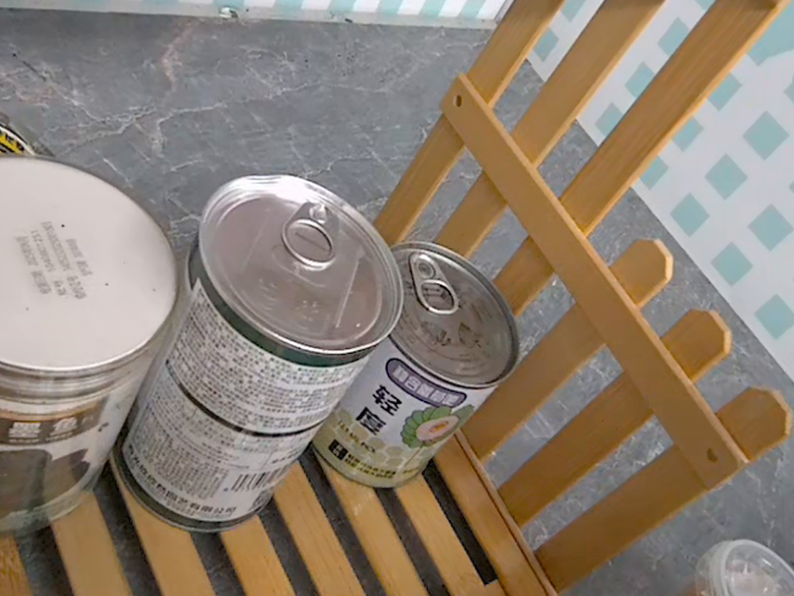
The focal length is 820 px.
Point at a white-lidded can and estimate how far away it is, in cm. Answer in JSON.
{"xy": [292, 308], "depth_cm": 26.5}
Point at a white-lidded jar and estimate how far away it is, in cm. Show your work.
Pixel: (32, 284)
Edges: (13, 530), (43, 158)
Size in pixels = √((43 - 13)² + (530 - 158)²) = 373 px
Real size ≈ 12.2 cm
Distance from the camera = focal length · real size / size in pixels = 820 · 12.2 / 373 = 26.8 cm
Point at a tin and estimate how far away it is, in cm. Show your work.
Pixel: (454, 344)
Edges: (380, 486), (472, 265)
Size in pixels = √((472 - 380)² + (486 - 265)²) = 239 px
Real size ≈ 10.6 cm
Distance from the camera = focal length · real size / size in pixels = 820 · 10.6 / 239 = 36.4 cm
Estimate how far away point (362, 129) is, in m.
0.607
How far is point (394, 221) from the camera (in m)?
0.456
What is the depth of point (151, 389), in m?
0.301
